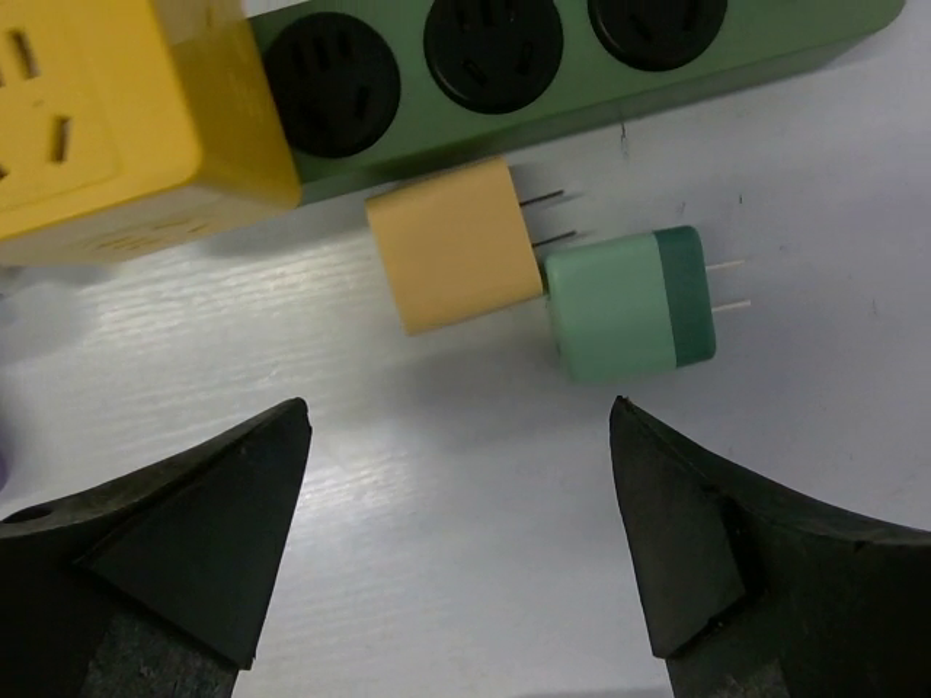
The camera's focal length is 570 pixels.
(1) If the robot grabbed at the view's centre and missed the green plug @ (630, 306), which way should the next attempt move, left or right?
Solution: right
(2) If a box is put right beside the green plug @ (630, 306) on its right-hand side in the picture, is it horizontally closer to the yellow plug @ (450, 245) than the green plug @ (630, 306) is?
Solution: no
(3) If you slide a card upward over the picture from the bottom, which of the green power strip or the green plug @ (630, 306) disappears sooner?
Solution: the green plug
